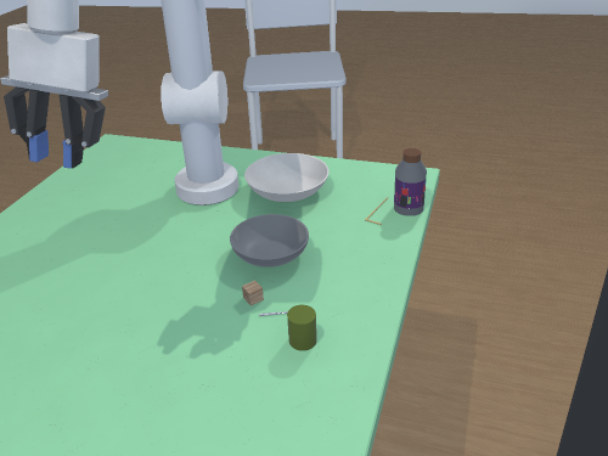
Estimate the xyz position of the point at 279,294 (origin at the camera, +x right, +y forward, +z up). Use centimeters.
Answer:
(-3.8, 90.9, -9.9)

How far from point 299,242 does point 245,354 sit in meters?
0.244

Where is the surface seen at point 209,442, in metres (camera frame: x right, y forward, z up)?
(-0.108, 0.699, -0.243)

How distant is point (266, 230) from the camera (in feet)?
3.367

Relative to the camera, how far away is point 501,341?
1.908m

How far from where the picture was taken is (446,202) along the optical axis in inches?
101.24

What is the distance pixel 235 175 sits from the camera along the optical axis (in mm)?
1150

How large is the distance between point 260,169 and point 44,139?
671 mm

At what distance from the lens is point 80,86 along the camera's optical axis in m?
0.487

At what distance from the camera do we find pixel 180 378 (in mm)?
778

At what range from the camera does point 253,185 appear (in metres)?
1.140

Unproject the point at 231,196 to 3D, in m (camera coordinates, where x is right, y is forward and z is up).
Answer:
(-0.138, 1.144, 0.060)

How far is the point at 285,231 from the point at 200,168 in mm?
216

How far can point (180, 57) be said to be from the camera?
0.993 metres

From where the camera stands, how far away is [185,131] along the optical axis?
1074 millimetres

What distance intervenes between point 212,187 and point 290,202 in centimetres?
14.7
